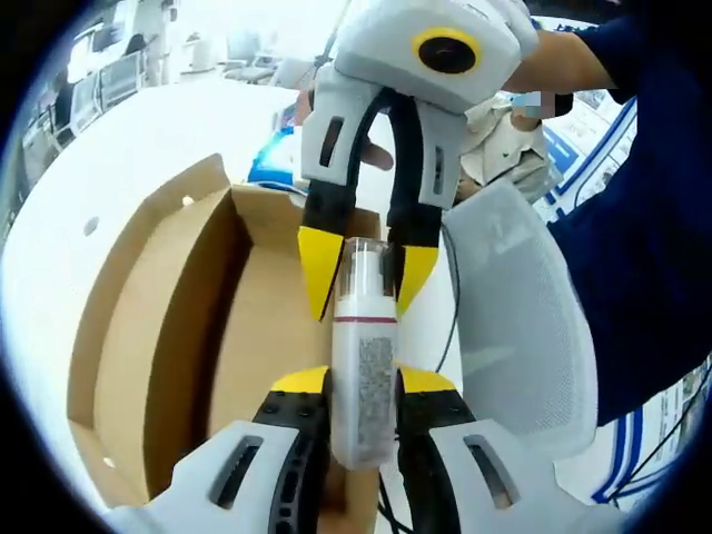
Question: How far into the scene is the point at x=305, y=261, counting from the camera?
A: 4 in
B: 7 in
Answer: A

Question: For this image, is the point at x=482, y=220 less than 30 in away from the camera?
A: No
B: Yes
Answer: B

Question: what is distance of the point at x=517, y=205 to the camera
A: 6 in
B: 13 in
Answer: B

Question: From the camera, how far is the point at x=391, y=186?
A: 28 in
B: 72 in
C: 45 in
D: 17 in
Answer: D

